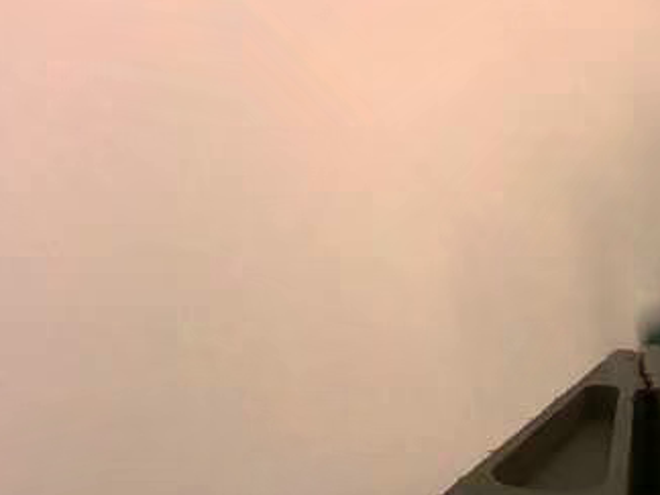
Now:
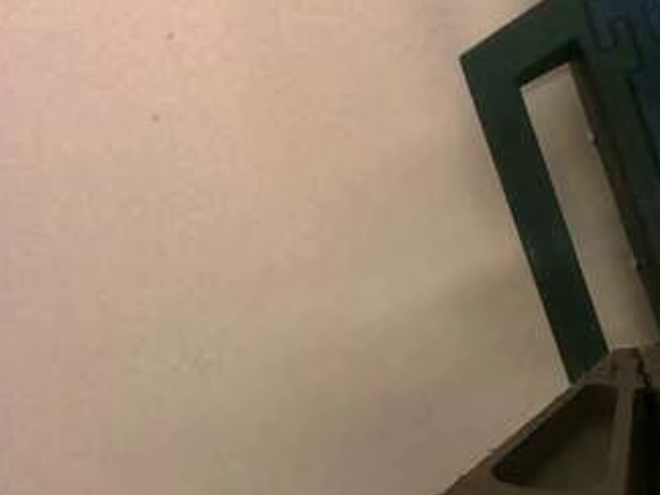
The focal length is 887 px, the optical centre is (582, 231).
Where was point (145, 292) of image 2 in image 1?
[331, 464]
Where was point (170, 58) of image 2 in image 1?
[400, 289]
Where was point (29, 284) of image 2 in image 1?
[243, 439]
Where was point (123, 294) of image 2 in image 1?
[313, 462]
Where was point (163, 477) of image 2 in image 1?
out of view
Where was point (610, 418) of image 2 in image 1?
on the gripper
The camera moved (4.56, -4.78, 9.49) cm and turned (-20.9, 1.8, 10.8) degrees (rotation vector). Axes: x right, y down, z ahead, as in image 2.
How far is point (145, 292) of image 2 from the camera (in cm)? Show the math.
Same point in image 1: (331, 464)
Lens distortion: small
With the camera's turn undone = (331, 464) rotated by (20.9, -1.8, -10.8) degrees = (327, 182)
Parallax in x = 327 - 145 = 182 px
Pixels from centre = 327 - 582 = -255 px
Depth = (focal length · move right - pixels from centre · move ahead) / parallax = (887 · 4.56 - (-255) · 9.49) / 182 = (4044.72 - (-2419.95)) / 182 = 6464.67 / 182 = 35.5 cm
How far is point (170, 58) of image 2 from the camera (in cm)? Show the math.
Same point in image 1: (400, 289)
Lens distortion: small
With the camera's turn undone = (400, 289) rotated by (20.9, -1.8, -10.8) degrees = (347, -3)
Parallax in x = 347 - 170 = 177 px
Pixels from centre = 347 - 582 = -235 px
Depth = (focal length · move right - pixels from centre · move ahead) / parallax = (887 · 4.56 - (-235) · 9.49) / 177 = (4044.72 - (-2230.15)) / 177 = 6274.87 / 177 = 35.5 cm
